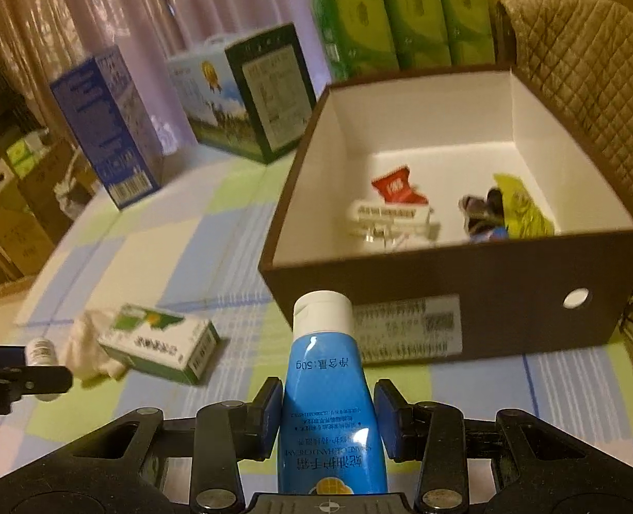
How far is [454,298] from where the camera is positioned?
22.5cm

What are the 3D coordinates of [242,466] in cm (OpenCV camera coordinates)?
(-5.6, 15.4, 25.4)

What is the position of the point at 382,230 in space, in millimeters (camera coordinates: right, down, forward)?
(65, -27, 379)

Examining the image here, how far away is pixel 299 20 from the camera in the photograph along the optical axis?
1297mm

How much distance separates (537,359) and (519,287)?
8.3 centimetres

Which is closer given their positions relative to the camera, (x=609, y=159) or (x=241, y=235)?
(x=241, y=235)

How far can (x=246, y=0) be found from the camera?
4.065 ft

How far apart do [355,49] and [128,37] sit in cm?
136.4

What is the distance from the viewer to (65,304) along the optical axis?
48.8cm

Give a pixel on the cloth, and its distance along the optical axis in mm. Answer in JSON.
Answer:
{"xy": [85, 346], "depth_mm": 341}

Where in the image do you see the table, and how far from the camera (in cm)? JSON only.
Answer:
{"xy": [164, 252], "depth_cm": 50.2}

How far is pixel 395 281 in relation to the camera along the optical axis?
22.2 cm

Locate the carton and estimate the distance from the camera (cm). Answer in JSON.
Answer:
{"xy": [159, 343], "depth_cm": 32.8}

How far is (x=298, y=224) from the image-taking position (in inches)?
11.79

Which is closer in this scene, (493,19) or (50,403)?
(50,403)

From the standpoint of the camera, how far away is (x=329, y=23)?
1.454 feet

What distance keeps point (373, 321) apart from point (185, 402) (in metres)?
0.187

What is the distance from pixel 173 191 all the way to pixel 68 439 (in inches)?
17.56

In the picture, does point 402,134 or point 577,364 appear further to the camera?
point 402,134

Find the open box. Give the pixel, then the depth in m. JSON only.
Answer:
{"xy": [458, 310], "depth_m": 0.231}

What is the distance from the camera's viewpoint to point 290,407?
0.129 meters
